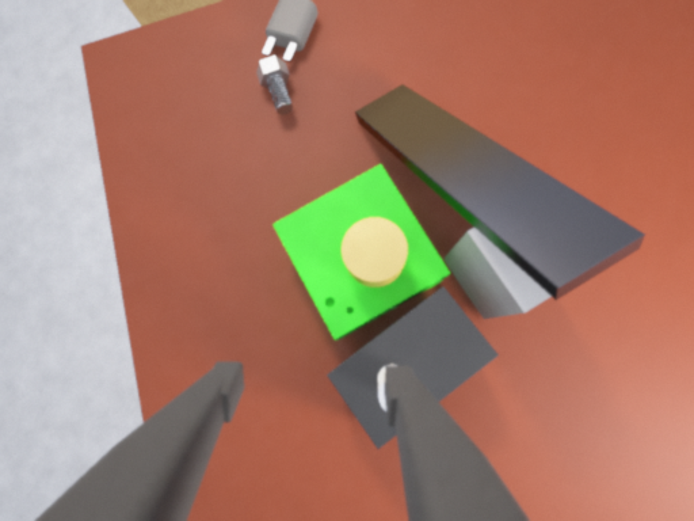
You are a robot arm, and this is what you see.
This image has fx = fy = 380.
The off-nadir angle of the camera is 12 deg.
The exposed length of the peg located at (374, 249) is 2.8 cm.
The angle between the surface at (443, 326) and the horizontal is 0 deg.
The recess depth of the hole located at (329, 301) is 0.5 cm.
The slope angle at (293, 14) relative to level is 0 deg.
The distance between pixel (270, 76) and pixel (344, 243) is 19.2 cm.
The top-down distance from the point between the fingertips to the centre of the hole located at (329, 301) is 4.0 cm.
